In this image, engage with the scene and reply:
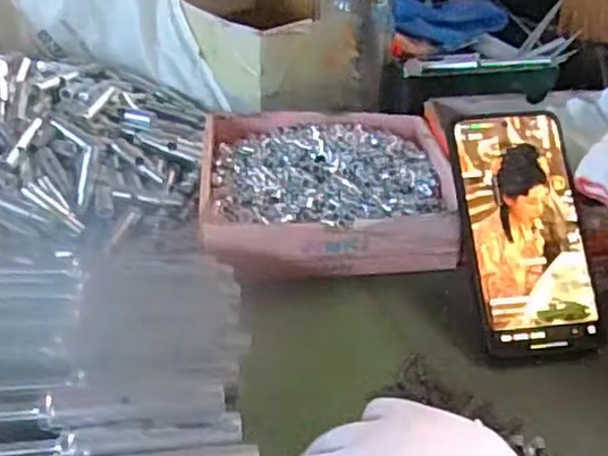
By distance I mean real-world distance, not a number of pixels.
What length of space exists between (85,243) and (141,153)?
0.092 metres

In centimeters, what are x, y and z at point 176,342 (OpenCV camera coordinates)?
(-7.1, 6.3, 40.2)

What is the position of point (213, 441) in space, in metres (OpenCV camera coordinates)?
(-0.045, 0.106, 0.358)

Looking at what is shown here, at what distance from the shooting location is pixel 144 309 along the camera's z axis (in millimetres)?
418

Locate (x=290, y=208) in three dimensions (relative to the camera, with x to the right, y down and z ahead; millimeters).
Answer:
(-9, -13, 478)

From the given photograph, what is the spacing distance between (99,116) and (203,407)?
0.298 m

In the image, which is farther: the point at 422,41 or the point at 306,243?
the point at 422,41

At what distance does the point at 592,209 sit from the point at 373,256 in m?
0.145

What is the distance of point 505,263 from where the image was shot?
17.51 inches

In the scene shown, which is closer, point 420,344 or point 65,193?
point 420,344

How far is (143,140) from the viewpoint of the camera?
572 millimetres

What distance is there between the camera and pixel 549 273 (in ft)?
1.458

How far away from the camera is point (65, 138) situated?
0.561 meters

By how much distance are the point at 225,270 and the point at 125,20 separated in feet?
1.038

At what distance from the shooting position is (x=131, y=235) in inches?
19.86

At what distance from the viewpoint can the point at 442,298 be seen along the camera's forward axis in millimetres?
462

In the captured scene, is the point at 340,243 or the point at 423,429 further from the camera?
the point at 340,243

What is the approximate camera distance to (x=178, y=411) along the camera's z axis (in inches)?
14.62

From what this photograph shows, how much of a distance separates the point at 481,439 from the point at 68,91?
0.447 m

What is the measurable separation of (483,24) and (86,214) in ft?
1.281

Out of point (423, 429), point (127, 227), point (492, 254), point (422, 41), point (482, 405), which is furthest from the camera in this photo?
point (422, 41)

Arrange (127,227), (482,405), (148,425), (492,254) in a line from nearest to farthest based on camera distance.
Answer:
1. (148,425)
2. (482,405)
3. (492,254)
4. (127,227)

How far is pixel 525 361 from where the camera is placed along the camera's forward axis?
428 millimetres
